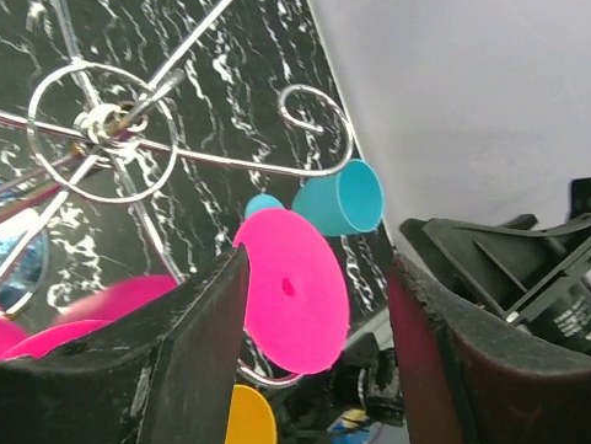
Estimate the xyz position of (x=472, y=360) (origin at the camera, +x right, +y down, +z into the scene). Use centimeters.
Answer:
(2.4, 1.9, 6.5)

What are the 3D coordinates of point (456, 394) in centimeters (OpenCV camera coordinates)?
(2.3, 2.5, 7.0)

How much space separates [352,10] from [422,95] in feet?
0.65

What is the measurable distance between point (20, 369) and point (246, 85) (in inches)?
26.16

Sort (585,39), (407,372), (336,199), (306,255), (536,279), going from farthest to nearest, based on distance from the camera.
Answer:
(585,39) > (336,199) > (536,279) > (306,255) > (407,372)

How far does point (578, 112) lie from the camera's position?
24.43 inches

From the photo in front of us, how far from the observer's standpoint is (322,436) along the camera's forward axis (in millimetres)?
646

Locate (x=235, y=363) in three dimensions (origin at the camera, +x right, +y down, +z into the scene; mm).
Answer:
(-16, 37, 131)

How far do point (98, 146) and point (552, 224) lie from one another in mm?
682

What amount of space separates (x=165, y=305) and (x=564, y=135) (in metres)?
0.69

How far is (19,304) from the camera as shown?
1.398ft

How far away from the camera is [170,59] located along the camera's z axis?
12.39 inches

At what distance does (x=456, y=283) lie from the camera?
0.33 m

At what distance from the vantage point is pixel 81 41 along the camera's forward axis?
521 millimetres

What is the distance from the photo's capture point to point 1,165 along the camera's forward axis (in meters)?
0.45

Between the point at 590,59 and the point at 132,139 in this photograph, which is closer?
the point at 132,139

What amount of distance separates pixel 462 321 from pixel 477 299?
257mm

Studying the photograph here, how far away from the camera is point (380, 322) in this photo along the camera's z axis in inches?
30.73

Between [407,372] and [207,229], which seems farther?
[207,229]

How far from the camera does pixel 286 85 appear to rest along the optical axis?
733 millimetres

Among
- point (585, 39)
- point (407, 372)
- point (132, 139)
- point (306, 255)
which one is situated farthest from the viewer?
point (585, 39)

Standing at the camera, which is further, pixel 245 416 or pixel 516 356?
pixel 245 416

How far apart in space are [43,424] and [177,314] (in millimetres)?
43
